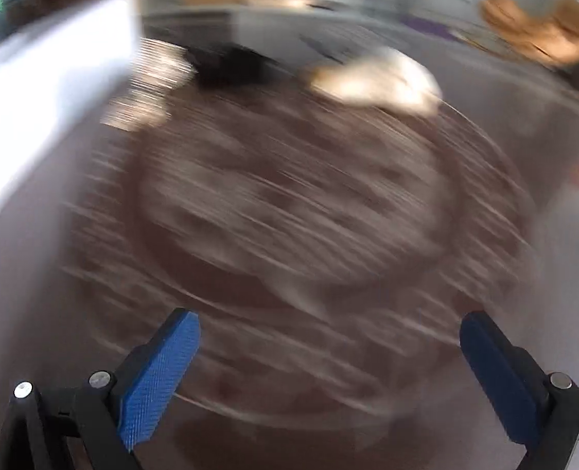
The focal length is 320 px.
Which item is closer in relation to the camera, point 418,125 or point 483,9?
point 418,125

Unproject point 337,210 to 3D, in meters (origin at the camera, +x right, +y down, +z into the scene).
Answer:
(0.029, -0.015, 0.189)

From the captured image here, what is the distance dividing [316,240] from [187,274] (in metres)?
0.07

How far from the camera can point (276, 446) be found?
0.12 meters

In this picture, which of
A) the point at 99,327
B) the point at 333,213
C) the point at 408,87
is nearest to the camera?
the point at 99,327

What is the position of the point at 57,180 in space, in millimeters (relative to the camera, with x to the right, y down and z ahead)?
(-204, -44, 219)

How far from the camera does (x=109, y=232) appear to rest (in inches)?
7.27

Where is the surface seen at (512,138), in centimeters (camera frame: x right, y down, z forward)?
(21.0, -9.1, 23.7)

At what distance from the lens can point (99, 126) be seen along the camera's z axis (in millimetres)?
260

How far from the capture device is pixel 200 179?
208 millimetres

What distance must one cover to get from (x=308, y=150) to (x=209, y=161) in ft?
0.23

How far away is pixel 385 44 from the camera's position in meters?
0.35

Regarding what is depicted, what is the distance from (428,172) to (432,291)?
95mm

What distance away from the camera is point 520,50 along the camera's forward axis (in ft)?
3.78

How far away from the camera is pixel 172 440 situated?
0.383 ft

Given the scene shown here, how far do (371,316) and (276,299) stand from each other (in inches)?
1.89

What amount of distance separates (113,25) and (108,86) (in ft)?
0.24

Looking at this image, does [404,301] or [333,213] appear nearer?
[404,301]

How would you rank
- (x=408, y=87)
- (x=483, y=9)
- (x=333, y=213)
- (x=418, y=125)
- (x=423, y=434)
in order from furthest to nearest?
(x=483, y=9) → (x=418, y=125) → (x=408, y=87) → (x=333, y=213) → (x=423, y=434)

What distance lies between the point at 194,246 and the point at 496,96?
354 millimetres

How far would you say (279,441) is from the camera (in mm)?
118

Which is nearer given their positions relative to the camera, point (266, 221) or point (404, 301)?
point (404, 301)

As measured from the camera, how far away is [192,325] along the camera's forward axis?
0.369ft
